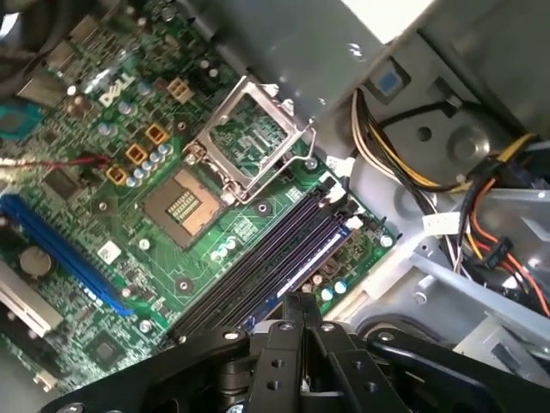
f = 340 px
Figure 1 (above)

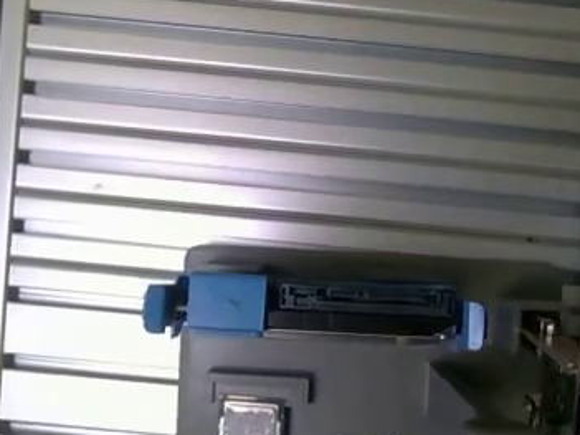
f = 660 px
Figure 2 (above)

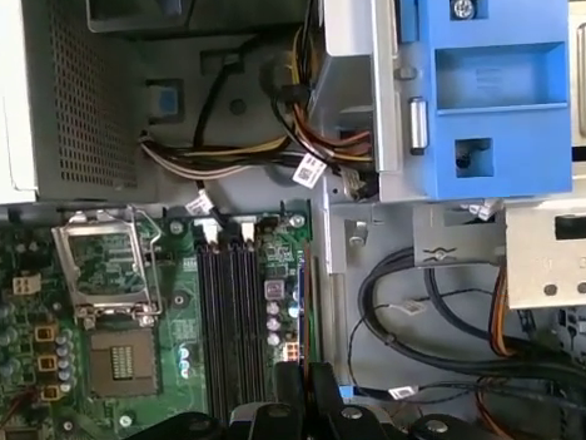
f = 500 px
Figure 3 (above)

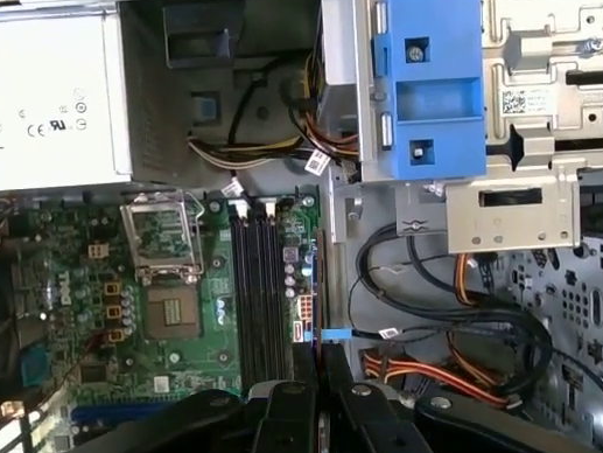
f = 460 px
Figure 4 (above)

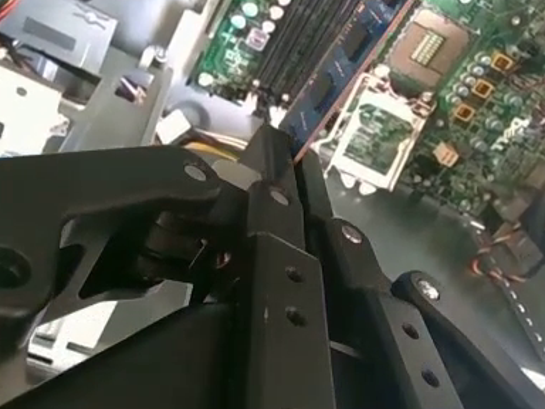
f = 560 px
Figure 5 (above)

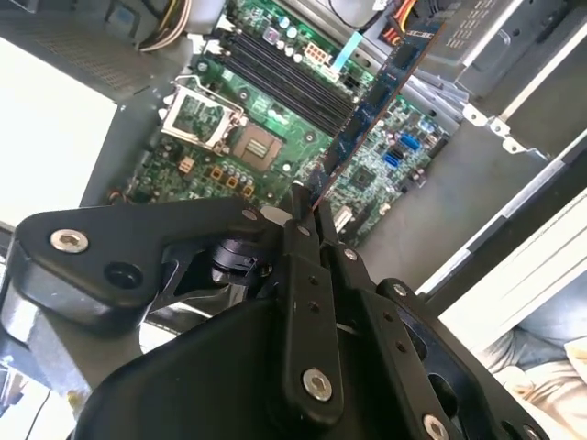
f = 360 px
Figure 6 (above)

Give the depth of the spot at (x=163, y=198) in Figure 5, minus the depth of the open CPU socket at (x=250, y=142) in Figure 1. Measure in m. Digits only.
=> -0.123
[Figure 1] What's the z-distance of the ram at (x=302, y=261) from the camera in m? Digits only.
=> 0.222
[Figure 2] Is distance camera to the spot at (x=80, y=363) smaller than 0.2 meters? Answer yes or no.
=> No.
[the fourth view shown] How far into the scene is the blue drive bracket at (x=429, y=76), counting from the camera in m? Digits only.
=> 0.198
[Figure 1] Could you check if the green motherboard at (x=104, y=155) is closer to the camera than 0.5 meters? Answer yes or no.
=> Yes.
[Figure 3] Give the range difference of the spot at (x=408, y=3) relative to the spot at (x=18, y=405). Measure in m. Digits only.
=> -0.144
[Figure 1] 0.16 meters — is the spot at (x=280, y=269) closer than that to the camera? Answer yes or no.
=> No.
